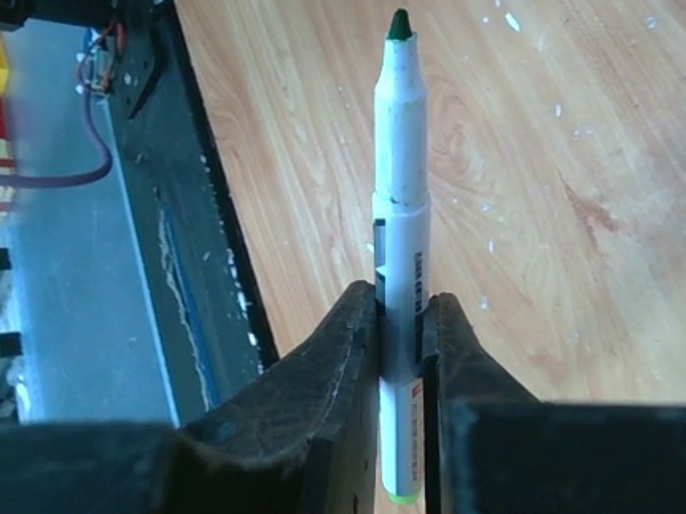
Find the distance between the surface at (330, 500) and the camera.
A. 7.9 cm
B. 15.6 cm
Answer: A
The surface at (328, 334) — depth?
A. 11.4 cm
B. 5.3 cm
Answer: A
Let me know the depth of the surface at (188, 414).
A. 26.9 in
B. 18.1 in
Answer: B
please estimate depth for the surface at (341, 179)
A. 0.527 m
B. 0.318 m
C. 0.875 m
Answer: B
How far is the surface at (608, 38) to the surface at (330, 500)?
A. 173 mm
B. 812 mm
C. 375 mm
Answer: A
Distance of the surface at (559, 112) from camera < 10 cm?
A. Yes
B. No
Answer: B
